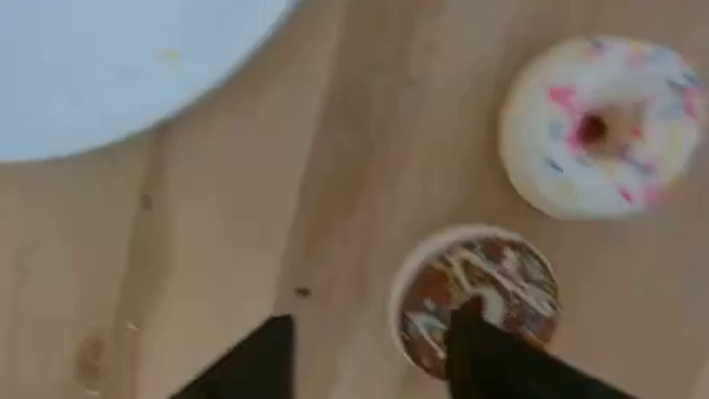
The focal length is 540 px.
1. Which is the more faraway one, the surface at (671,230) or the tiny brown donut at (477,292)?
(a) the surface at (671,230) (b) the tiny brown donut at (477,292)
(a) the surface at (671,230)
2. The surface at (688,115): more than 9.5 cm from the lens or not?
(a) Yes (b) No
(a) Yes
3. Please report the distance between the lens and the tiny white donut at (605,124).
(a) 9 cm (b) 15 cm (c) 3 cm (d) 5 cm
(b) 15 cm
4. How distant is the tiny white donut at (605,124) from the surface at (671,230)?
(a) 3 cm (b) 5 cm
(b) 5 cm
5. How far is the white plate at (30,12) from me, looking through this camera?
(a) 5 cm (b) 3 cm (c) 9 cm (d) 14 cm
(d) 14 cm
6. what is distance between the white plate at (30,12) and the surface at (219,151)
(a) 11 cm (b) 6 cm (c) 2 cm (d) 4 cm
(b) 6 cm
